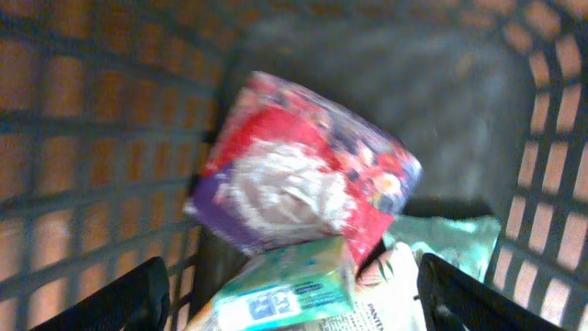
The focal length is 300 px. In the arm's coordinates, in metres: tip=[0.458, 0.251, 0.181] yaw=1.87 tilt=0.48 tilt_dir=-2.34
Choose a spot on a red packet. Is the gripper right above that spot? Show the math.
Red packet: at (303, 175)
Spot straight below the gripper: (330, 213)
Error right in the picture ~ -0.017 m
Error up in the picture ~ 0.024 m
Picture right, in the arm's axes = (cos(yaw), sin(yaw)) = (cos(1.87), sin(1.87)) = (-0.295, 0.956)
Picture up, in the arm's axes = (-sin(yaw), cos(yaw)) = (-0.956, -0.295)
Move = error right * picture right + error up * picture up = -0.017 * (-0.295, 0.956) + 0.024 * (-0.956, -0.295) = (-0.018, -0.023) m
Goal = tip + move = (0.458, 0.251) + (-0.018, -0.023) = (0.440, 0.228) m
Distance to move = sqrt((-0.018)**2 + (-0.023)**2) = 0.029 m
Lined up (within 0.02 m)? 0.029 >= 0.02, so no
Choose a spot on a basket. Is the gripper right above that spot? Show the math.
Basket: at (92, 138)
Spot straight below the gripper: (330, 213)
Error right in the picture ~ -0.116 m
Error up in the picture ~ 0.044 m
Picture right, in the arm's axes = (cos(yaw), sin(yaw)) = (cos(1.87), sin(1.87)) = (-0.295, 0.956)
Picture up, in the arm's axes = (-sin(yaw), cos(yaw)) = (-0.956, -0.295)
Move = error right * picture right + error up * picture up = -0.116 * (-0.295, 0.956) + 0.044 * (-0.956, -0.295) = (-0.008, -0.124) m
Goal = tip + move = (0.458, 0.251) + (-0.008, -0.124) = (0.450, 0.127) m
Distance to move = sqrt((-0.008)**2 + (-0.124)**2) = 0.124 m
Lined up (within 0.02 m)? 0.124 >= 0.02, so no
